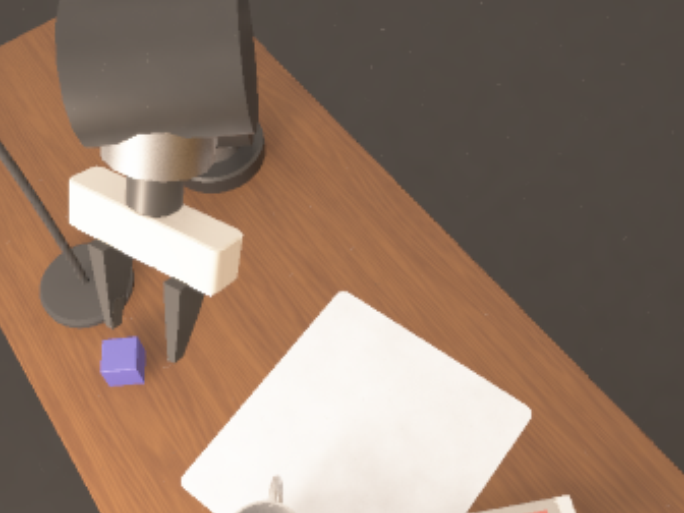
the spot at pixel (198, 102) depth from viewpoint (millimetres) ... 539
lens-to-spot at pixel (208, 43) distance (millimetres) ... 523
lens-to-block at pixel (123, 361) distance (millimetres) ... 1009
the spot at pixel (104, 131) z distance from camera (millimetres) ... 552
